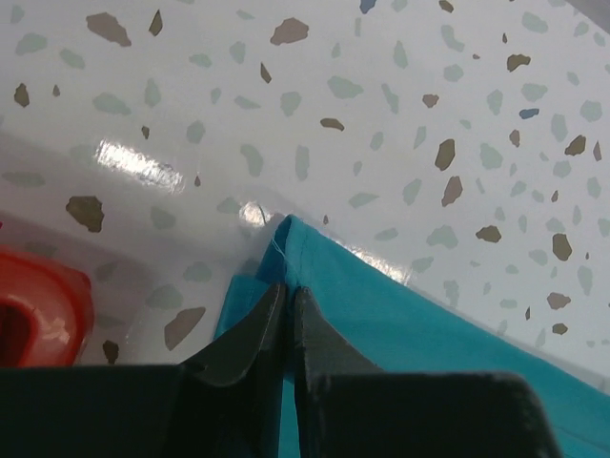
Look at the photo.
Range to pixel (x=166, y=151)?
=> 187 millimeters
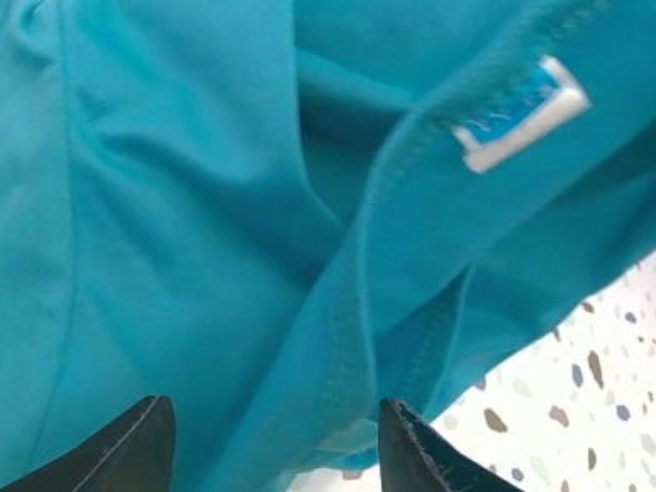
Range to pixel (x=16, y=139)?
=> 219 millimeters
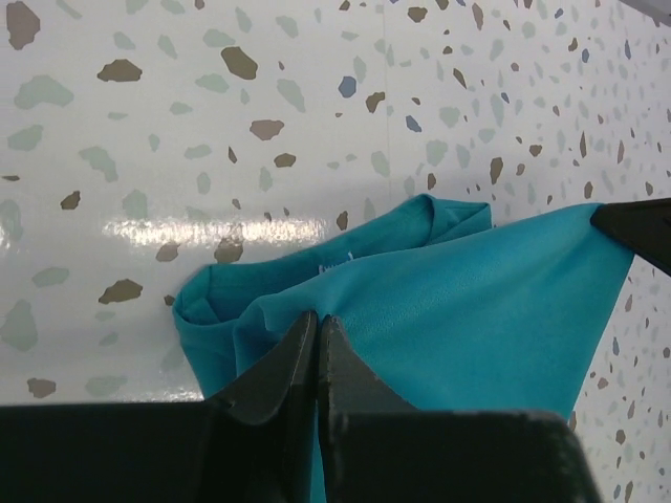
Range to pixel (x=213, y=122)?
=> 220 millimeters
